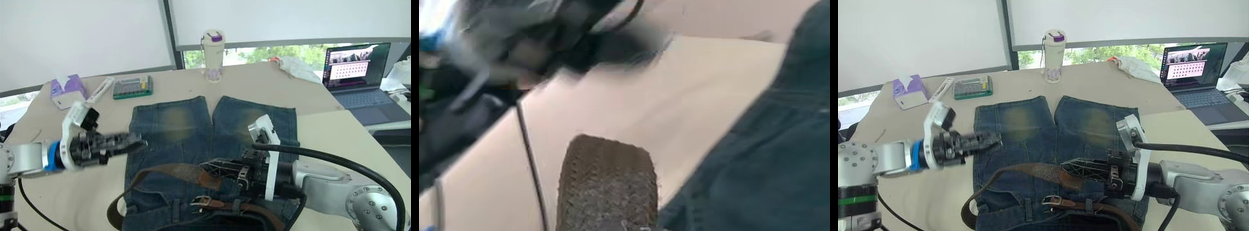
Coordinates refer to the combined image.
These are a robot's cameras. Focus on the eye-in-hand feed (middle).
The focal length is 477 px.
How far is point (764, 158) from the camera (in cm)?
32.5
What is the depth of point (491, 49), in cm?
27.6
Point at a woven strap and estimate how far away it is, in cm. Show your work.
Position in the image: (605, 181)
Endpoints: (555, 215), (655, 218)
Span in the image = √((655 - 555)² + (218 - 215)²) = 100 px
Actual span ≈ 2.6 cm
Depth = focal length × actual span / span in the image = 477 × 2.6 / 100 = 12.4 cm
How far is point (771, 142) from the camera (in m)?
0.331
